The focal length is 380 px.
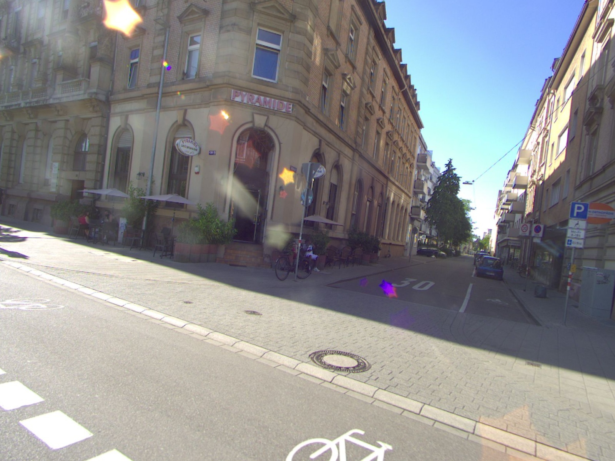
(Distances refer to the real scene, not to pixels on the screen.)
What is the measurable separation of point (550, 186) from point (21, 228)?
1249 inches

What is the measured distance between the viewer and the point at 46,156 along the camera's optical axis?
22462 mm

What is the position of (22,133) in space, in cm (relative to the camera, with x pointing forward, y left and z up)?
(2356, 1703, 558)

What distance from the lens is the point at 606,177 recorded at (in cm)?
1413

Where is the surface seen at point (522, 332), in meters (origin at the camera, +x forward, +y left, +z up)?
(8.30, -4.85, -2.21)

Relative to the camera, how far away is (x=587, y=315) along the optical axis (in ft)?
39.0

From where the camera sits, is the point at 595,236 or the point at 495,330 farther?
the point at 595,236

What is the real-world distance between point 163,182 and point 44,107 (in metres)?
11.1

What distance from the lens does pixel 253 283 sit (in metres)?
10.6

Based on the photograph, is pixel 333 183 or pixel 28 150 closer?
pixel 333 183

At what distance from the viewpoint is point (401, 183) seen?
34.7 meters

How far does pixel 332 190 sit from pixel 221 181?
7.71 meters

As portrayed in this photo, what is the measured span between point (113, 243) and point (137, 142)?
4394 millimetres

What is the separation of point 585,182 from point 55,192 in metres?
26.1

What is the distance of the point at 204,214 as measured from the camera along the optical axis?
14.0m

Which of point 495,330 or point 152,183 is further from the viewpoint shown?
point 152,183

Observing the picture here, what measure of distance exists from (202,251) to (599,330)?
11.8 m

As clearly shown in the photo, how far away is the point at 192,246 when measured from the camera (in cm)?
1262

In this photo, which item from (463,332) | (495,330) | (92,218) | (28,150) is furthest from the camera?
(28,150)

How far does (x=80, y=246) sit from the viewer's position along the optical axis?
1372 cm

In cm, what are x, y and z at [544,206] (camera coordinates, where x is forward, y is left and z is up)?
(2765, -1765, 168)

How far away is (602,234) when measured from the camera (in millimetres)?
13947

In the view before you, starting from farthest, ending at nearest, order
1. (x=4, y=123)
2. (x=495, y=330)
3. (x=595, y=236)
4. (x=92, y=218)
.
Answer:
(x=4, y=123), (x=92, y=218), (x=595, y=236), (x=495, y=330)
